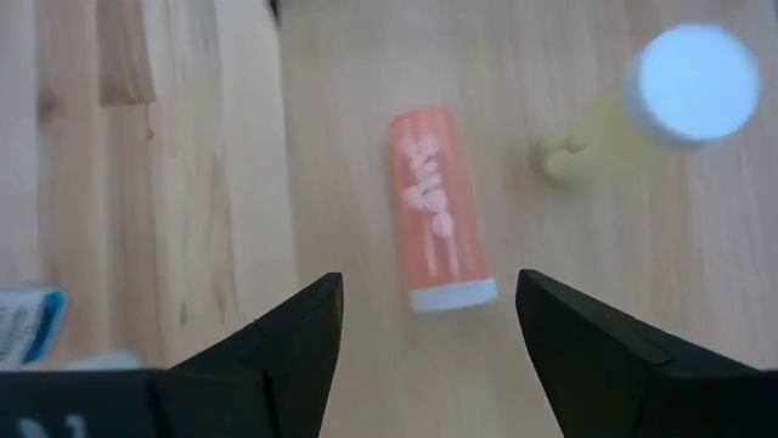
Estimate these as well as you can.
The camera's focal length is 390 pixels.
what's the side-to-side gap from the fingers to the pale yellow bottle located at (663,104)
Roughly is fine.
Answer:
right: 2 in
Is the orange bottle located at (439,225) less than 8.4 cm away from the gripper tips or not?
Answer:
yes
